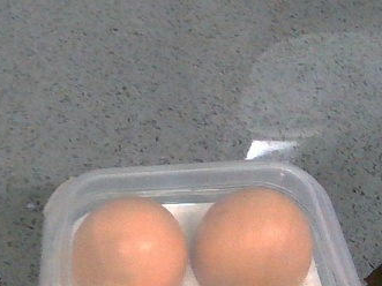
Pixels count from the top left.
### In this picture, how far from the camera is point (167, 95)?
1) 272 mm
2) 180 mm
1

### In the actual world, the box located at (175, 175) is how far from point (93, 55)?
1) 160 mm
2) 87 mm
1

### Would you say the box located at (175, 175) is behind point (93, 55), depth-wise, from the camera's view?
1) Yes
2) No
2

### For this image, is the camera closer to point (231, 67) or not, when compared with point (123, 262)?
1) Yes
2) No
2

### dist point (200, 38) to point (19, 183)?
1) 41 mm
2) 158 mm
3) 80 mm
2

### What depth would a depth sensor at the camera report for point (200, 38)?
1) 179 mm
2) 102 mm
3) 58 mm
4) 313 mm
4

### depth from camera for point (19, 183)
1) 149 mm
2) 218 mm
2

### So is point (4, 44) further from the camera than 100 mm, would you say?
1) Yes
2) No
1

